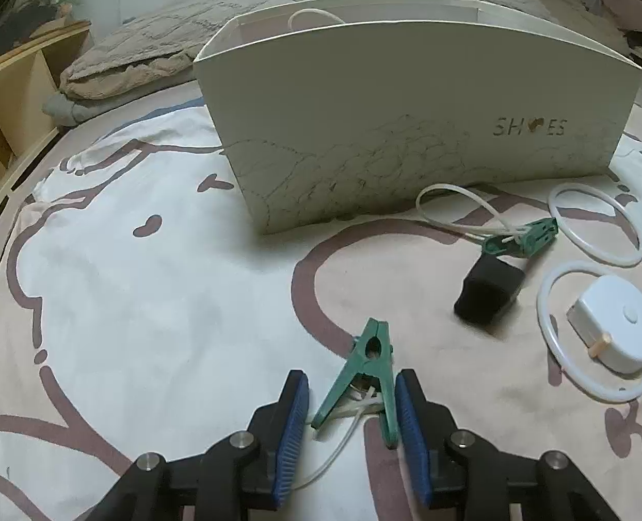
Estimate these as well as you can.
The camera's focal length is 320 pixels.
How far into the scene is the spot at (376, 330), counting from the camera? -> I'd say 12.3cm.
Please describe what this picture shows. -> A black gripper with blue pads is positioned around a green clip on a printed fabric, with another green clip, a black block, a white device with a looped cord and a white box-like container lying beyond it.
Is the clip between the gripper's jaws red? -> No, it is green.
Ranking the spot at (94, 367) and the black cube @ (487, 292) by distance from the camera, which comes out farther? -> The spot at (94, 367) lies farther out.
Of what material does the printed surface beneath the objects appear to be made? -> Fabric
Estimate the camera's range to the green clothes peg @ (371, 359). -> 11.7cm, roughly.
